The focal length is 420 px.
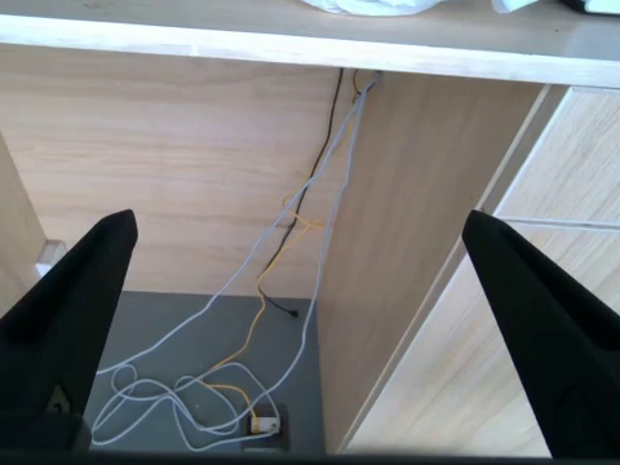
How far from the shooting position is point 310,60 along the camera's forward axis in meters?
0.28

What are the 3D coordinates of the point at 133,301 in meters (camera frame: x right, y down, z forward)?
(-0.493, 0.196, 1.174)

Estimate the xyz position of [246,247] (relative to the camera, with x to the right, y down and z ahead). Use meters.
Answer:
(-0.161, 0.040, 1.094)

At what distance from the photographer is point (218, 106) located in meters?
0.82

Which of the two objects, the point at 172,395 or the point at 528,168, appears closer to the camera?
the point at 528,168

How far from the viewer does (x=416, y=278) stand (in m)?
0.55

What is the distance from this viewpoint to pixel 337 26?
11.23 inches

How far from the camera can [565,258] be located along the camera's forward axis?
1.397 ft

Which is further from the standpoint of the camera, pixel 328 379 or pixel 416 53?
pixel 328 379

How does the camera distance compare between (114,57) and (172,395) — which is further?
(172,395)

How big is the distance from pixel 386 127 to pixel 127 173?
568 mm

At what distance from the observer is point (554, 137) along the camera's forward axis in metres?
0.33

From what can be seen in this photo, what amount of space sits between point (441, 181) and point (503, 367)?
0.27m

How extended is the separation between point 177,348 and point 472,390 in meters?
0.75

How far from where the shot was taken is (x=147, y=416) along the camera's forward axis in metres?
1.00

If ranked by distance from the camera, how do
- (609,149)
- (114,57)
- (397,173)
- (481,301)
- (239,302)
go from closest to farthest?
(609,149) → (481,301) → (397,173) → (114,57) → (239,302)

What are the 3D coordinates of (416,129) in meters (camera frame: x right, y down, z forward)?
(0.139, -0.133, 0.579)

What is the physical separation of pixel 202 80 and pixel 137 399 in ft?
2.48

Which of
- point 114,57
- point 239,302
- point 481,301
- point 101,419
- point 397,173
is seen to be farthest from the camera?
point 239,302

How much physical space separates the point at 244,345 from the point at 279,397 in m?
0.16

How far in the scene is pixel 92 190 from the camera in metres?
0.95

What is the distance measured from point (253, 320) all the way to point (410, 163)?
73.2 centimetres

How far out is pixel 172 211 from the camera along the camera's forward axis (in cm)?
100.0
